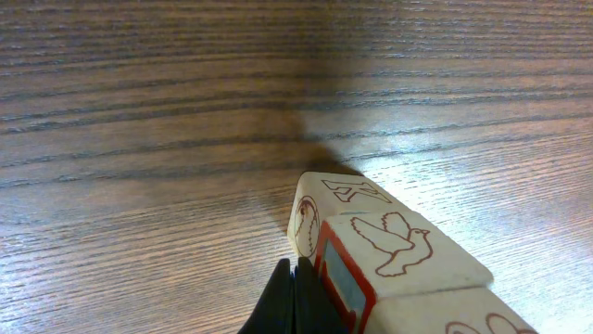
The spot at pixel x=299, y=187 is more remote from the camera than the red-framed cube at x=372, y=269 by 4.8 centimetres.
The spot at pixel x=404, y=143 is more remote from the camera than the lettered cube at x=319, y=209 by 3.0 centimetres.
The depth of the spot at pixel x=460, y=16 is 11.1 centimetres.
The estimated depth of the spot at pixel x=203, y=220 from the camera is 10.7 centimetres.
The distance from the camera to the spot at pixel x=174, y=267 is 11.0 centimetres.
